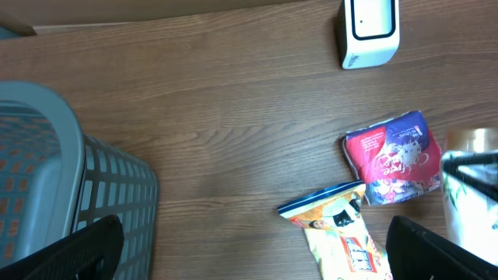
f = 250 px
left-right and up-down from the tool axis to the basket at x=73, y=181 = 0.14m to the left, then 0.04m down
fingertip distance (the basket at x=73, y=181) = 0.17m
